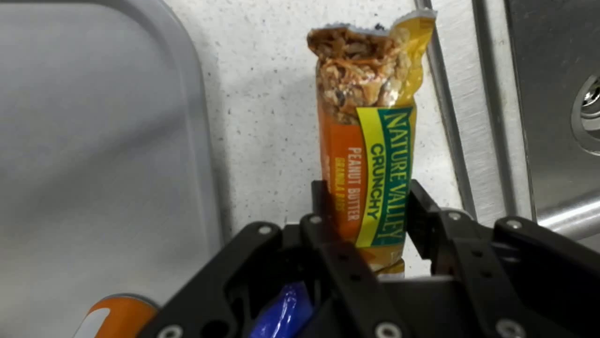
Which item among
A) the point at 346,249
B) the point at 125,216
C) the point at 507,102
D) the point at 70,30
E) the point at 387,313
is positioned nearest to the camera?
the point at 387,313

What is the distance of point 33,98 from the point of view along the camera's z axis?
0.646ft

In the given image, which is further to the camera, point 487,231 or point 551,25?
point 551,25

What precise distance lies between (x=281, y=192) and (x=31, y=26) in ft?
0.544

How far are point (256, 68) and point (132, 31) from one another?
0.067 meters

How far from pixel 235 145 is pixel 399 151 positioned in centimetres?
11.1

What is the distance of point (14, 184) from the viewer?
0.720ft

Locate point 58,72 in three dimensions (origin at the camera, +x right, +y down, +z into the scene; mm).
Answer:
(-136, -54, 192)

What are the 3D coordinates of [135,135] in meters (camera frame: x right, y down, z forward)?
(-0.102, -0.020, 0.209)

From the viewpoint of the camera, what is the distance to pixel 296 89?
0.202 meters

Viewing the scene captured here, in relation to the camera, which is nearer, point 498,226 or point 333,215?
point 498,226

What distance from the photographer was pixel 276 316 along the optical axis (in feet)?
0.653

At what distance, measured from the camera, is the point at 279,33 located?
18.9cm

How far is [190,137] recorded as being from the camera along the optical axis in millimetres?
209

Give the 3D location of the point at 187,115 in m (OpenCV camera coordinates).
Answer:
(-0.068, -0.032, 0.202)

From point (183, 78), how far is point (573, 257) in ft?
0.620

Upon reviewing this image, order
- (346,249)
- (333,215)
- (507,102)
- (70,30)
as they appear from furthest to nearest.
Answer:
(507,102) > (70,30) > (333,215) > (346,249)

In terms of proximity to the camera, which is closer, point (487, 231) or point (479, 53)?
point (487, 231)

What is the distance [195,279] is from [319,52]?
9.4cm

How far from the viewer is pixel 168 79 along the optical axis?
19.6 centimetres

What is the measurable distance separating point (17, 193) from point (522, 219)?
28.0 centimetres

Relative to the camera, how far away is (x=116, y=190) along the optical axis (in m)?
0.225

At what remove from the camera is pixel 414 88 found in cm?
13.5
